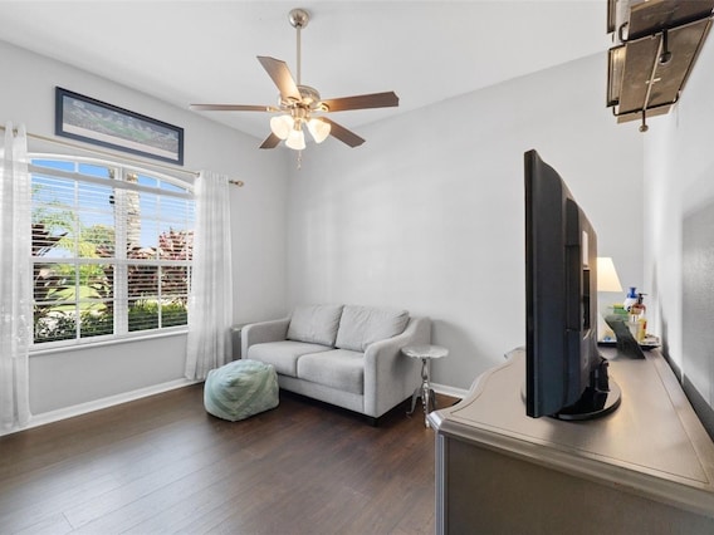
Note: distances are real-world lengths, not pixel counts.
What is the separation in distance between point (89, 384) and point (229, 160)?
2.67 meters

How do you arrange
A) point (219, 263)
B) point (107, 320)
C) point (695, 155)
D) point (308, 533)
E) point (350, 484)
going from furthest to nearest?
point (219, 263), point (107, 320), point (350, 484), point (308, 533), point (695, 155)

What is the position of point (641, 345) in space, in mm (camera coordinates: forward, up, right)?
(1593, -368, 1331)

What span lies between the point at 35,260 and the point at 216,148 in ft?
6.64

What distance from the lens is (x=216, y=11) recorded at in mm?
2200

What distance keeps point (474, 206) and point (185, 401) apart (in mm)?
3281

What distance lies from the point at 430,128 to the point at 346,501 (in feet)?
10.6

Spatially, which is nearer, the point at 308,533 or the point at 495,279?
the point at 308,533

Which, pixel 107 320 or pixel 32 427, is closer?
pixel 32 427

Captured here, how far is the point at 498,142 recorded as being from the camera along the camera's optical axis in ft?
10.1

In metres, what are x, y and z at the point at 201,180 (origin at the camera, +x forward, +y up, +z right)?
(3.59, 0.94, -1.68)

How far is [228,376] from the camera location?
9.13ft

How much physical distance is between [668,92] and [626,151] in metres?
1.56

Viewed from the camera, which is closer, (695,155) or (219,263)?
(695,155)

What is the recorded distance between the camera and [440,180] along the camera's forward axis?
3369 millimetres

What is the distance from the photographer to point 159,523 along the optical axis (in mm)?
1630

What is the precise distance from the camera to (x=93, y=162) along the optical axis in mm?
2975

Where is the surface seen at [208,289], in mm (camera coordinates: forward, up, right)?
(3594, -237, -1609)

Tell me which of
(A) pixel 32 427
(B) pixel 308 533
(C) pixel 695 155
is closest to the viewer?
(C) pixel 695 155

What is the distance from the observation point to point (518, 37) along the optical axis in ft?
8.03

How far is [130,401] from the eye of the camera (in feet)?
10.1

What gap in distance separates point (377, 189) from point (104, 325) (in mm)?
3027

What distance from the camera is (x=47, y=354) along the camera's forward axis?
8.74 ft
